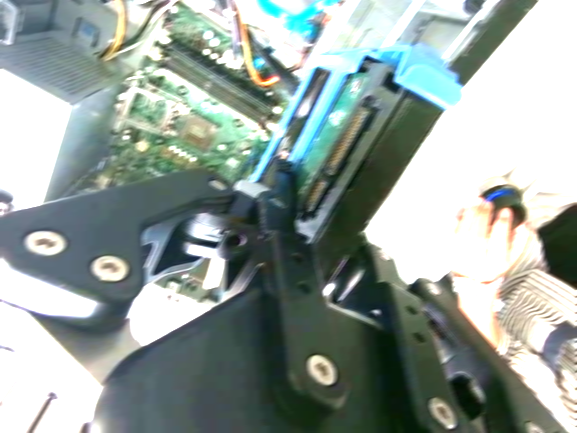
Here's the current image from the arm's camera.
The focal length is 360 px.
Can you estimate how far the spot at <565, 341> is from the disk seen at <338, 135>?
Estimated: 28.0in.

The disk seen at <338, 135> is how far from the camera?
About 4.7in.

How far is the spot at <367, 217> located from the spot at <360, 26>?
I get 13.9in.

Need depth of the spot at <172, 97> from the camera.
Its depth is about 16.8in.

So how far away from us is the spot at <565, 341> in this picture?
Roughly 23.8in from the viewpoint.

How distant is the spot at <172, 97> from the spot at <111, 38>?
Roughly 3.6in in a straight line.

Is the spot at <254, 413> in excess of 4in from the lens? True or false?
false

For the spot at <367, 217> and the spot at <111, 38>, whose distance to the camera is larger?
That would be the spot at <111, 38>.

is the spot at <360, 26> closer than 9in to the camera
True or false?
false

